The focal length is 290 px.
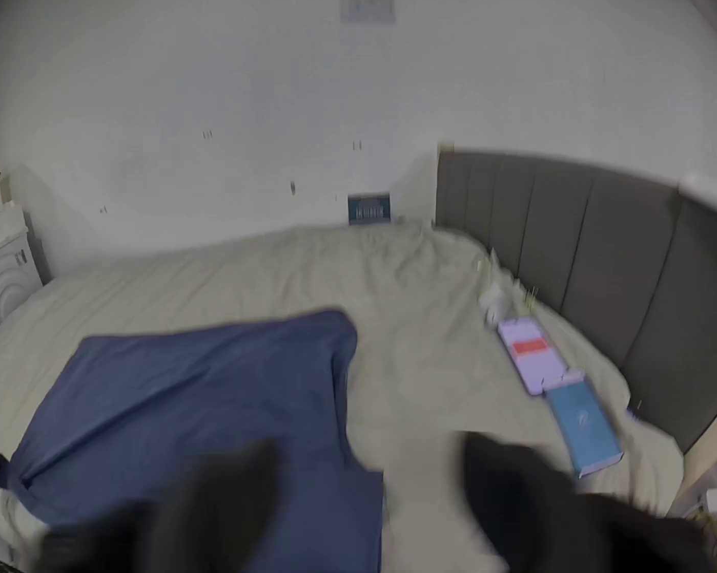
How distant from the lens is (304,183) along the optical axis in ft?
3.740

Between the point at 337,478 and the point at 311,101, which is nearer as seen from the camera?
the point at 337,478

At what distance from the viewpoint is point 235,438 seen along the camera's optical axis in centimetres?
30.7

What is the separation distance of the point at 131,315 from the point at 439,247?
0.839 metres

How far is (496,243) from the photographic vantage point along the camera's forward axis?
652mm

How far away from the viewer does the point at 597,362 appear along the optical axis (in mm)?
309

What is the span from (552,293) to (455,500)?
398 millimetres

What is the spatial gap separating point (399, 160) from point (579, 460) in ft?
3.820

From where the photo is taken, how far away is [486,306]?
509 mm

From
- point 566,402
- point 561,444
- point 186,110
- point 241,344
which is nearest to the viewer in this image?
point 561,444

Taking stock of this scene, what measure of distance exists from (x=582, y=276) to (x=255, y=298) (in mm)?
636

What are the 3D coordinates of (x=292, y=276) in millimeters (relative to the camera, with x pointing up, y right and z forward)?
(26, -162, 710)

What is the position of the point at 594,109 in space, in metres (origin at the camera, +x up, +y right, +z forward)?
(0.981, 1.226, 1.022)

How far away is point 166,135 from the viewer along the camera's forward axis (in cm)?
96.6

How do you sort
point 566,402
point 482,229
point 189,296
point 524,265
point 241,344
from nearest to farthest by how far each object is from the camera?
point 566,402 < point 241,344 < point 524,265 < point 189,296 < point 482,229

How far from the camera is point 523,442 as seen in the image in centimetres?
27.0

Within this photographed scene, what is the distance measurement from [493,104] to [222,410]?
142.4 cm

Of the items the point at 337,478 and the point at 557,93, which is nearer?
the point at 337,478

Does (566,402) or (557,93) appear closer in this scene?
(566,402)

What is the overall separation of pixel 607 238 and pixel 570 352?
0.181 meters

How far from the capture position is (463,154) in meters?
0.824

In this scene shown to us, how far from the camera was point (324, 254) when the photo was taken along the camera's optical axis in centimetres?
83.8

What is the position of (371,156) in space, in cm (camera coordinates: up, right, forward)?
(53.2, 4.8, 112.0)
